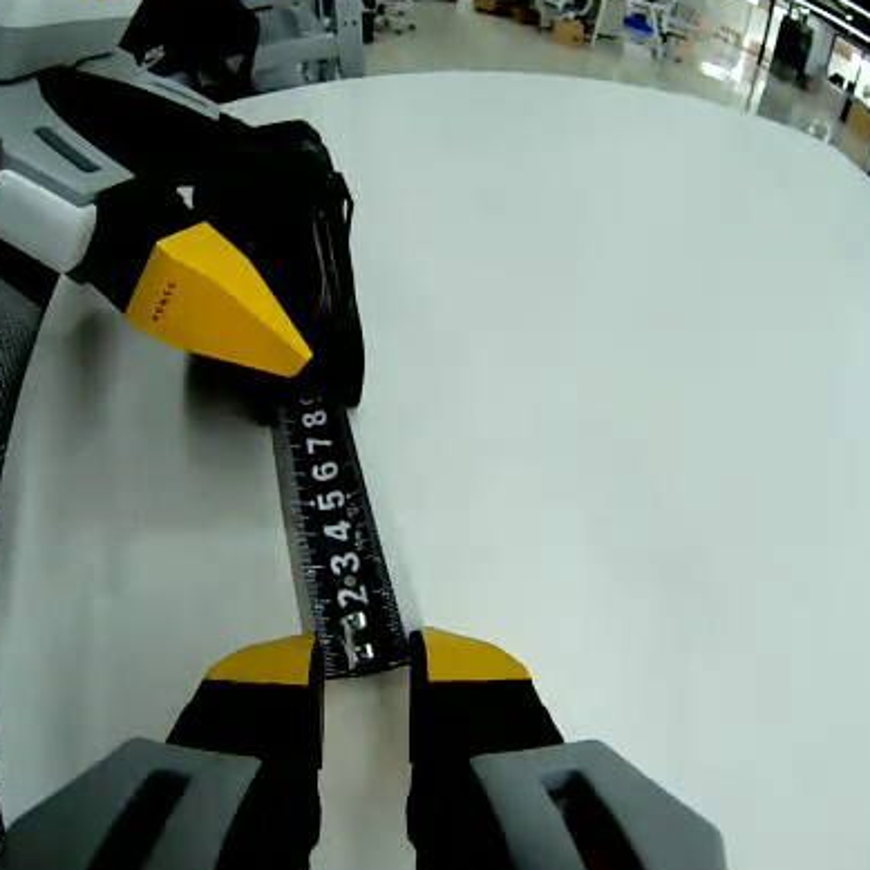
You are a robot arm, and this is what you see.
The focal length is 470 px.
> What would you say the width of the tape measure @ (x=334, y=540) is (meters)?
It measures about 0.023 m.
